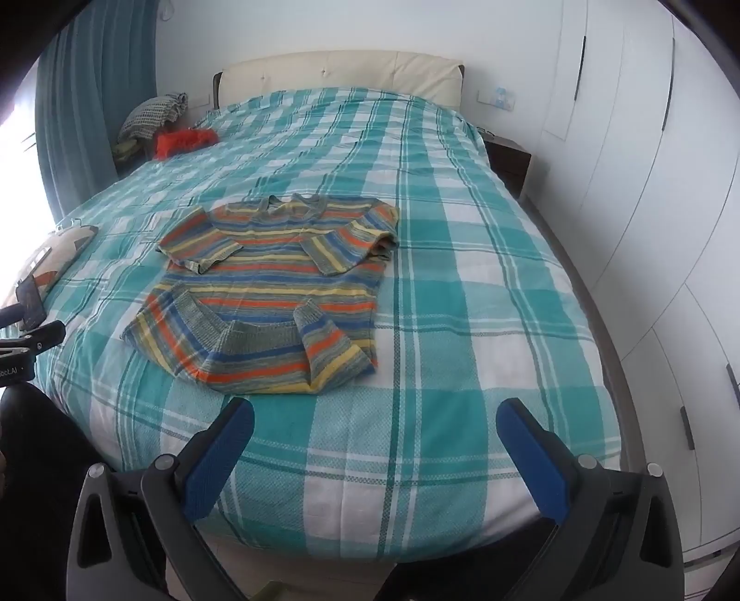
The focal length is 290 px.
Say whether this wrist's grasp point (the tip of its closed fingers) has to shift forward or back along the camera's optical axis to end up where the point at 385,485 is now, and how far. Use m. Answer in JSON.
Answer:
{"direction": "forward", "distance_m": 0.090}

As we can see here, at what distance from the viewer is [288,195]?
54.9 cm

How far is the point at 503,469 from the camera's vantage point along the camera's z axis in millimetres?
222

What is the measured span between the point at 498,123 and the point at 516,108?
0.184m

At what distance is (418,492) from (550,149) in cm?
195.0

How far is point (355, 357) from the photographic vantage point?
28.1 cm

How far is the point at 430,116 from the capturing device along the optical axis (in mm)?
1226

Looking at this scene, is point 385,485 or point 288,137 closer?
point 385,485

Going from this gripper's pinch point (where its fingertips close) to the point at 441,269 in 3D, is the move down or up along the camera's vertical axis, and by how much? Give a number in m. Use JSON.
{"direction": "up", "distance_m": 0.104}

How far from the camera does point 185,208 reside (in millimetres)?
526

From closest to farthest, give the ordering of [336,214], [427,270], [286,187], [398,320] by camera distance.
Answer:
[398,320], [427,270], [336,214], [286,187]

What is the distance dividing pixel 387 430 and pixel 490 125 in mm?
1991

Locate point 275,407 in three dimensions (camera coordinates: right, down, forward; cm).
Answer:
(-9.5, 8.8, 25.3)

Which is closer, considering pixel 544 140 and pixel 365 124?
pixel 365 124

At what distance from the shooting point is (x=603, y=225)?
893 millimetres

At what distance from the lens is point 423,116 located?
3.961 feet

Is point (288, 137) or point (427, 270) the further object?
point (288, 137)

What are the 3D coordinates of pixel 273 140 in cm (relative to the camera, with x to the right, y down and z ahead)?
(-44.3, -77.2, 102.6)

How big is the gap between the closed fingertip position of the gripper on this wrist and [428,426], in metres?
0.147

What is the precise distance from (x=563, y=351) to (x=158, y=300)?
22.41 inches

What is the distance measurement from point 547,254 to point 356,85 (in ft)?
5.015

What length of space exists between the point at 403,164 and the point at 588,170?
3.386 feet

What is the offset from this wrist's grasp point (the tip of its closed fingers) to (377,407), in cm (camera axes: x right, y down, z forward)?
(0.3, 5.0, 13.2)

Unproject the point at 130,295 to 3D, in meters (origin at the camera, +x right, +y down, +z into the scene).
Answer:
(-0.403, -0.034, 0.343)

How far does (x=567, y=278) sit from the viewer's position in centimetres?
41.7

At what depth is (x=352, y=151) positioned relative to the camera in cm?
85.2

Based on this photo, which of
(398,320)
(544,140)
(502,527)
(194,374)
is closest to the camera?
(502,527)
